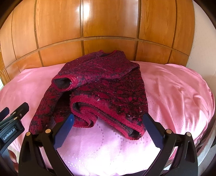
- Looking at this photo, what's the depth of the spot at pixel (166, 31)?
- Depth: 0.41 metres.
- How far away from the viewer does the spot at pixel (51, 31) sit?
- Somewhere near 0.37 metres.
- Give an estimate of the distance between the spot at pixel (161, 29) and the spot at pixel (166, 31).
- roughly 0.06 metres
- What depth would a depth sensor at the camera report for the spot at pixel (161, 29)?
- 0.41 metres from the camera.
